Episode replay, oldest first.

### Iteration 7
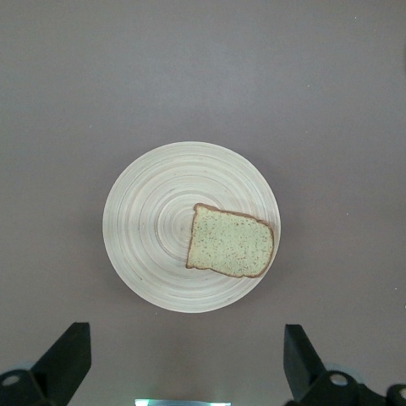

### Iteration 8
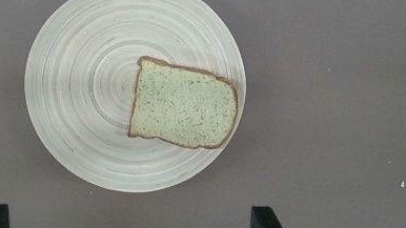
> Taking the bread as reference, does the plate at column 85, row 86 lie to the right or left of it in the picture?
left
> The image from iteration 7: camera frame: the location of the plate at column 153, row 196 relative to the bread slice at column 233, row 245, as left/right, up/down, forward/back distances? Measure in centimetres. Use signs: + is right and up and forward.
-13.4, 8.1, 0.8
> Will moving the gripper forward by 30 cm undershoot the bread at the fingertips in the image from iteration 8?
Yes
